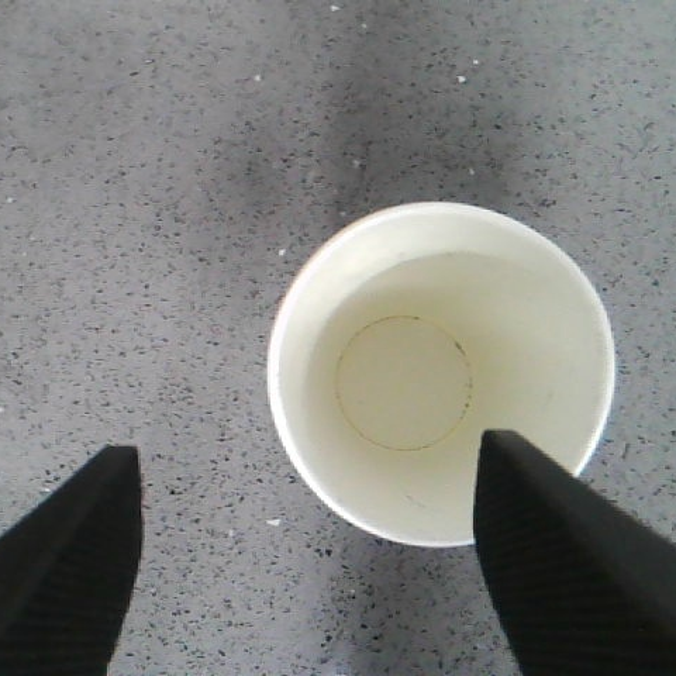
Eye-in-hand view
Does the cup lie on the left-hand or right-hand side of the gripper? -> Right.
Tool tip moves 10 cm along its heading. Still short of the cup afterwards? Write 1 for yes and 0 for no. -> 1
